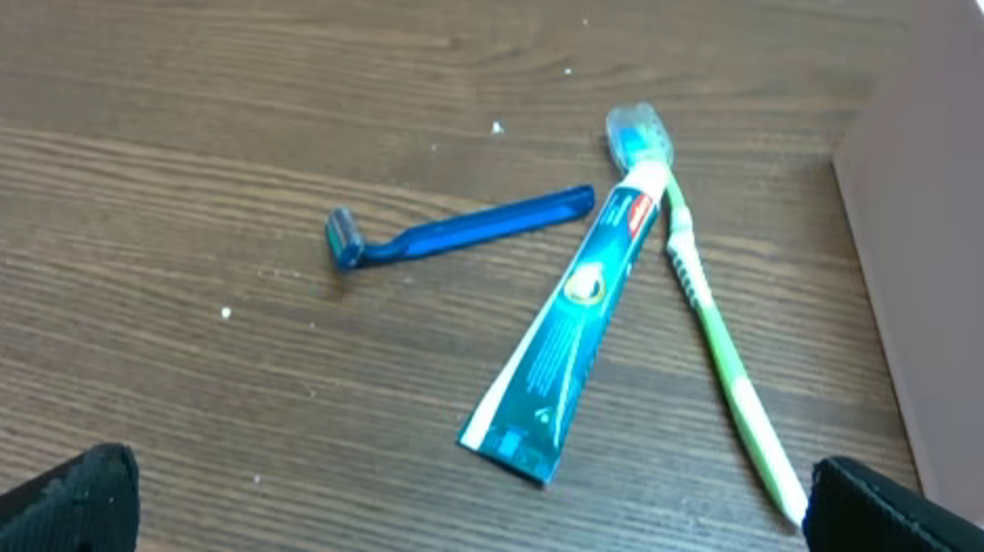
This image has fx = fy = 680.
**Question:** Ignoring left-right and up-down, how far ahead of the fingers along the approach axis is the teal toothpaste tube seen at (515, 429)?
a) 43.6 cm
b) 89.5 cm
c) 21.3 cm
d) 10.4 cm
**Answer:** d) 10.4 cm

**Question:** Ignoring left-right and up-down, how far ahead of the fingers along the approach axis is the green toothbrush?
a) 23.3 cm
b) 15.4 cm
c) 6.7 cm
d) 10.1 cm
**Answer:** a) 23.3 cm

**Question:** Ignoring left-right and up-down, how far ahead of the fingers along the approach axis is the blue razor?
a) 51.8 cm
b) 85.6 cm
c) 19.0 cm
d) 31.3 cm
**Answer:** c) 19.0 cm

**Question:** Is the gripper currently to the right of the teal toothpaste tube, so that it must move left?
a) Yes
b) No
**Answer:** b) No

**Question:** The green toothbrush on the left side of the tool?
a) Yes
b) No
**Answer:** b) No

